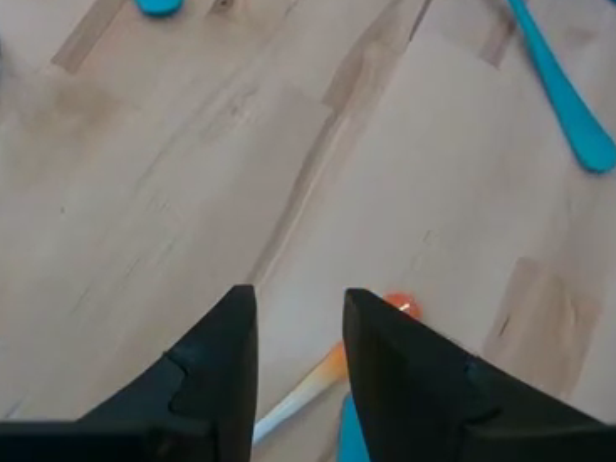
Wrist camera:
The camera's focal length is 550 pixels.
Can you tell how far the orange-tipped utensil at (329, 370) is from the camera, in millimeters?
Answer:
Close to 219 millimeters.
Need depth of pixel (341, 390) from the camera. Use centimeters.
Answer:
Looks like 22.0 centimeters.
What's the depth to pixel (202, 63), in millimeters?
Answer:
It's about 234 millimeters away.
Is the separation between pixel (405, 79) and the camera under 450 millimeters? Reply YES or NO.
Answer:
YES
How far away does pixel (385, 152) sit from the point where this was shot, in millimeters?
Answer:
Somewhere near 246 millimeters.
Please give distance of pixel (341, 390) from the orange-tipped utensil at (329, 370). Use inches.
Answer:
It comes to 0.4 inches.
